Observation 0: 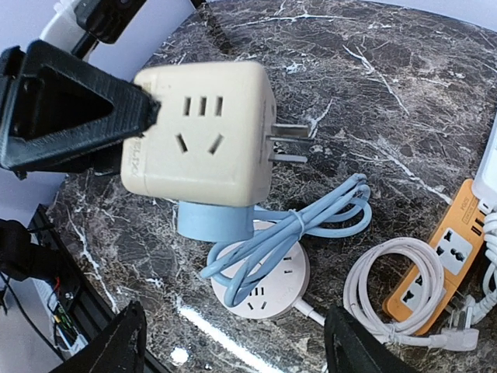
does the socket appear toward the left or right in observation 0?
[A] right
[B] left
A
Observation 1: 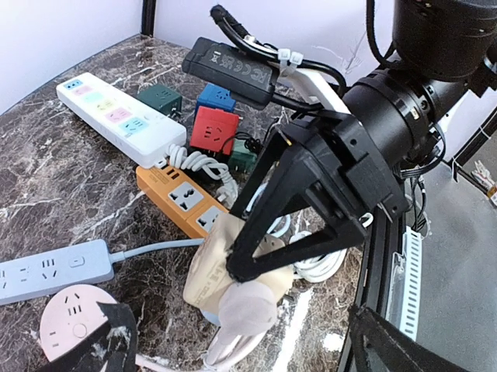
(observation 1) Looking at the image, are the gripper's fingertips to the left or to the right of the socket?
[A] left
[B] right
B
